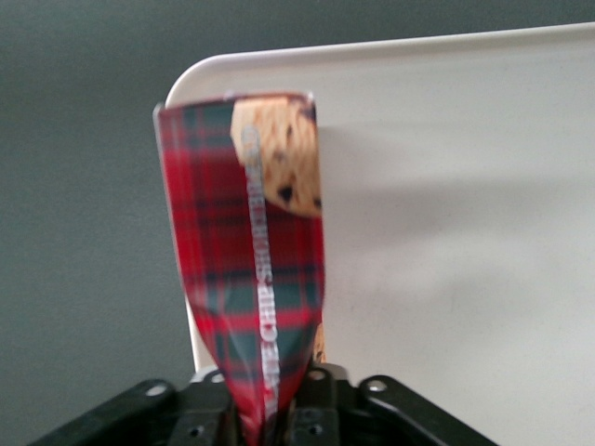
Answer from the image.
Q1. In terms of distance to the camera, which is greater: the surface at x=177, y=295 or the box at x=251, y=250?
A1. surface at x=177, y=295

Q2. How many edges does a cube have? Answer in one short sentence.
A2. A cube has twelve edges.

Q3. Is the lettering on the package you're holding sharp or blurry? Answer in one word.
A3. Blurry

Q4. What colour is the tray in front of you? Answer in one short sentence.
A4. The tray is white.

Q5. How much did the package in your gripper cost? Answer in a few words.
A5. Can't tell from the photo.

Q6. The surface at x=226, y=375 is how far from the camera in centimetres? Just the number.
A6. 9.5

